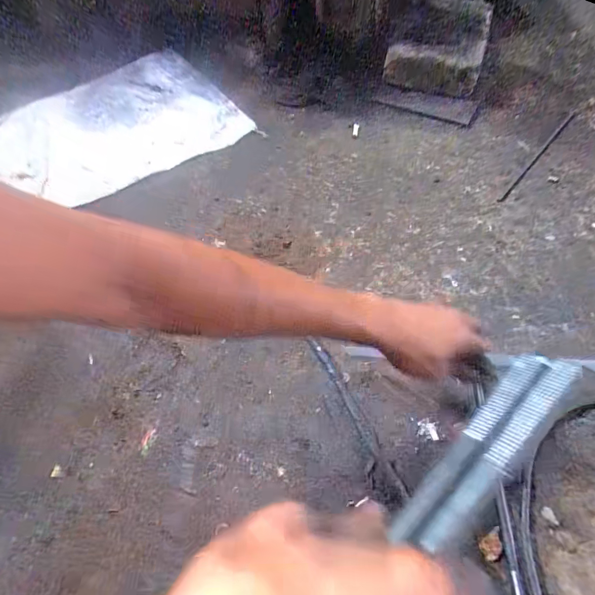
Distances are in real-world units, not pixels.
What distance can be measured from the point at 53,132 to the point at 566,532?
4.334ft

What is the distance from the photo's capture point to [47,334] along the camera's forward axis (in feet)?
1.97

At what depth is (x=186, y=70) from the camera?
1.06m

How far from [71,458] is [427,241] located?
0.63 metres

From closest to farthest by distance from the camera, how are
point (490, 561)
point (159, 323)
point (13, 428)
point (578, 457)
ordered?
point (159, 323) → point (490, 561) → point (578, 457) → point (13, 428)

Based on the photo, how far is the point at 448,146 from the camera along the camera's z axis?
32.29 inches

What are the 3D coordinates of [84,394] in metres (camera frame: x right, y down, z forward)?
(-0.298, 0.136, 0.553)

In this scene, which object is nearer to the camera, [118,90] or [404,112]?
[404,112]

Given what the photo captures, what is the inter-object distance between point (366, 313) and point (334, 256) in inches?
13.59

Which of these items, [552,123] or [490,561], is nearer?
[490,561]

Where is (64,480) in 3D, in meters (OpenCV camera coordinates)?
(-0.292, 0.230, 0.495)

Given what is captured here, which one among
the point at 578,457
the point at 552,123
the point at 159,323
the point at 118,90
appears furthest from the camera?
the point at 118,90

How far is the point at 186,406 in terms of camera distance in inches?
21.48

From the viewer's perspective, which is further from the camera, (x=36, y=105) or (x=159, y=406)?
(x=36, y=105)

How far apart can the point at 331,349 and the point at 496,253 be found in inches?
13.20

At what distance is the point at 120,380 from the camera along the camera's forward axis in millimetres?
563

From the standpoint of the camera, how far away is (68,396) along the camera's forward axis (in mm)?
555

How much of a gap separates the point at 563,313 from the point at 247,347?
0.48 metres

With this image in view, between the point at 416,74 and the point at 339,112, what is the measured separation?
191 mm

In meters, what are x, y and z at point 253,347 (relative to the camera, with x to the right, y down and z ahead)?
(-0.065, 0.074, 0.586)

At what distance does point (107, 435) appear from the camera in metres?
0.53

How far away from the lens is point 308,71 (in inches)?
30.95

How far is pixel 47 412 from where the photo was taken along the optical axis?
1.798ft
